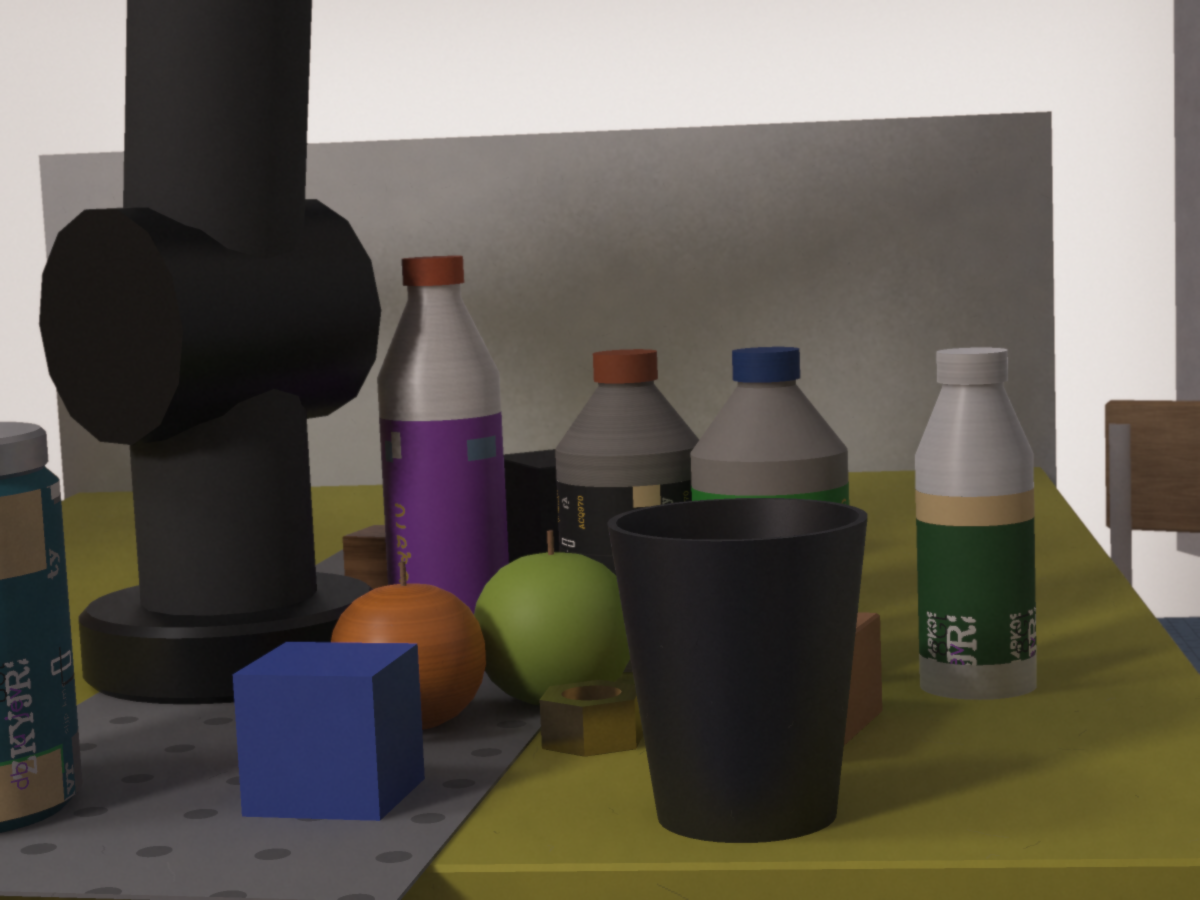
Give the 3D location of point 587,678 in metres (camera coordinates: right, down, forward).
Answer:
(-0.005, 0.096, 0.897)

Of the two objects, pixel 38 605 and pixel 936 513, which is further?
pixel 936 513

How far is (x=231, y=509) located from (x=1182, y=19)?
5514 millimetres

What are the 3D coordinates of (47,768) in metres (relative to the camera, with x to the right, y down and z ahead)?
(-0.201, 0.116, 0.776)

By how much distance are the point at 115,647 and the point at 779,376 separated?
0.320 m

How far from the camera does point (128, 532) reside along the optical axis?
4.734 feet

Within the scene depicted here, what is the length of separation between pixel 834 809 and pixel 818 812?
13 millimetres

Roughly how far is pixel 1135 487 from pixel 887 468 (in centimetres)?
130.8

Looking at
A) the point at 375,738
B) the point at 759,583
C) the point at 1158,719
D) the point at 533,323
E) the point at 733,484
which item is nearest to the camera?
the point at 759,583

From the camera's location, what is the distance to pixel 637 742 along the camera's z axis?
0.854 metres

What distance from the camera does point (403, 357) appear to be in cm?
102.3

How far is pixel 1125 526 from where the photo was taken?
2.798 m

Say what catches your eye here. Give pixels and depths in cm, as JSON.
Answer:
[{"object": "cup", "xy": [742, 658], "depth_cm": 71.1}]

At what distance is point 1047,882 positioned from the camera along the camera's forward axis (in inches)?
27.46

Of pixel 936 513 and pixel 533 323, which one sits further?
pixel 533 323

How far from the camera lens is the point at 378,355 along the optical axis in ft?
5.271

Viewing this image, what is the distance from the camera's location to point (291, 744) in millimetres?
769

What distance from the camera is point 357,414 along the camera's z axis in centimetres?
161.4
